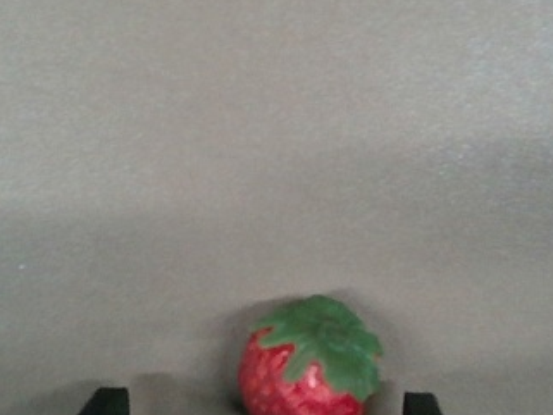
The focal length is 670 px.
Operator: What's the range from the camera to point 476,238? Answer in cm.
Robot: 16.3 centimetres from the camera.
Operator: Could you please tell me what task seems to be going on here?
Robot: Picking up or placing a piece of fruit
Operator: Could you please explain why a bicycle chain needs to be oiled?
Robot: Oil reduces friction and wear between the chain's moving parts and helps prevent rust.
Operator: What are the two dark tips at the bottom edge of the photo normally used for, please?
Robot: Gripping and holding objects
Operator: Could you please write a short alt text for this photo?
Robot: A red strawberry with a green leafy top sits on a plain greyish surface between two dark gripper tips.
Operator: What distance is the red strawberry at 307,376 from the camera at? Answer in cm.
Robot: Roughly 14.2 centimetres from the viewpoint.
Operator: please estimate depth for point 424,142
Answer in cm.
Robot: 16.2 centimetres.
